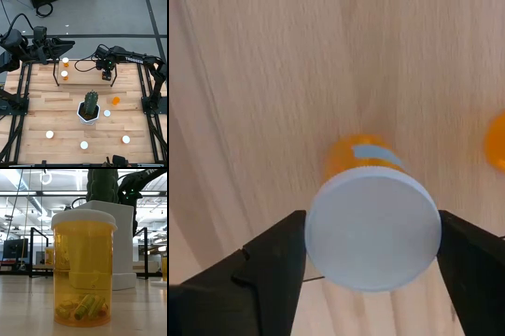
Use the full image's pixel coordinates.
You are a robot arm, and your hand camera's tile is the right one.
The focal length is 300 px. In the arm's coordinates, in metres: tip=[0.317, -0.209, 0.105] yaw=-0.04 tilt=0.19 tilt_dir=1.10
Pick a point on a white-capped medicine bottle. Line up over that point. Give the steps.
White-capped medicine bottle: pixel (371, 224)
Going straight down, the gripper lands at: (373, 221)
Offset right in the image ≈ -0.003 m
Offset up in the image ≈ 0.005 m
Image right, in the arm's axes = (cos(yaw), sin(yaw)) = (cos(-0.04), sin(-0.04)) = (0.999, -0.040)
Image up, in the arm's axes = (-sin(yaw), cos(yaw)) = (0.040, 0.999)
Move = offset right × image right + offset up × image up = -0.003 × (0.999, -0.040) + 0.005 × (0.040, 0.999) = (-0.003, 0.005) m
Target = tip + move = (0.317, -0.209) + (-0.003, 0.005) = (0.314, -0.204) m
Distance to move = √((-0.003)² + 0.005²) = 0.006 m
Already lined up (within 0.02 m)? 0.006 < 0.02, so yes
